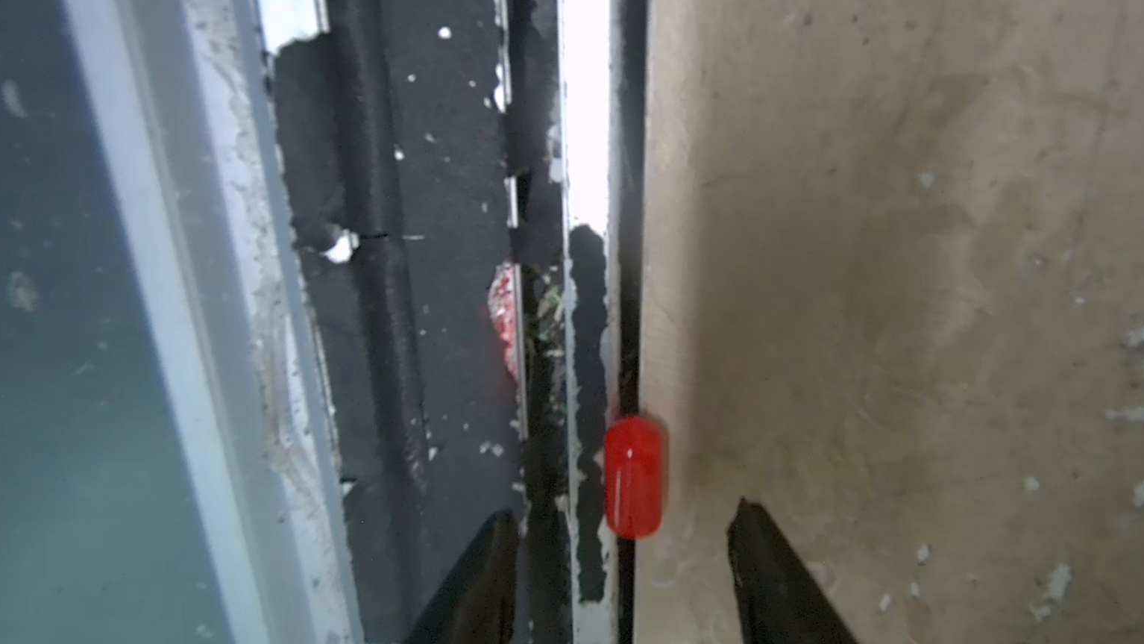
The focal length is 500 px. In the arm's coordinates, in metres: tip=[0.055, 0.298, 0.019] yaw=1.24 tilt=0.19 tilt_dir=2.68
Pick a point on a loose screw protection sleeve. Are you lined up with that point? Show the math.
Loose screw protection sleeve: pixel (633, 476)
Where the gripper would land: (627, 506)
Offset right in the image ≈ 0.001 m
Offset up in the image ≈ 0.007 m
Image right, in the arm's axes = (cos(yaw), sin(yaw)) = (cos(1.24), sin(1.24)) = (0.325, 0.946)
Image up, in the arm's axes = (-sin(yaw), cos(yaw)) = (-0.946, 0.325)
Move = offset right × image right + offset up × image up = 0.001 × (0.325, 0.946) + 0.007 × (-0.946, 0.325) = (-0.006, 0.003) m
Target = tip + move = (0.055, 0.298) + (-0.006, 0.003) = (0.049, 0.301) m
Distance to move = √((-0.006)² + 0.003²) = 0.007 m
Lined up (within 0.02 m)? 0.007 < 0.02, so yes
